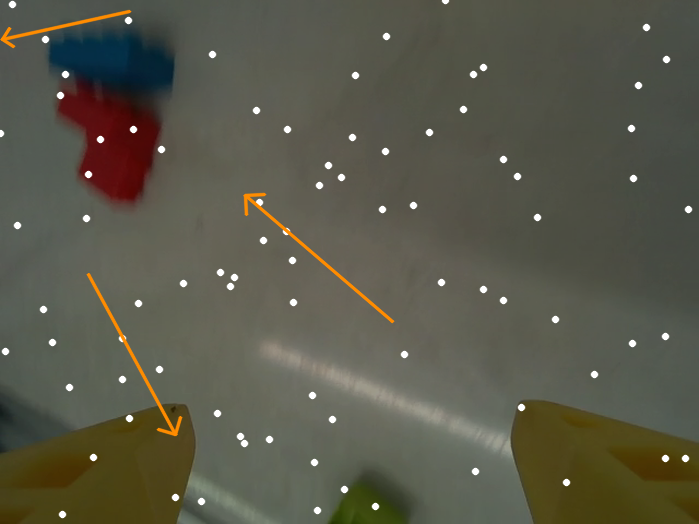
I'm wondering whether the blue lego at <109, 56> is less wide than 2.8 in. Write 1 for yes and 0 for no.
1

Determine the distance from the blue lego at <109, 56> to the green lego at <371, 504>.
10.3 in.

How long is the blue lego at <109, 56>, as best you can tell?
2.8 in.

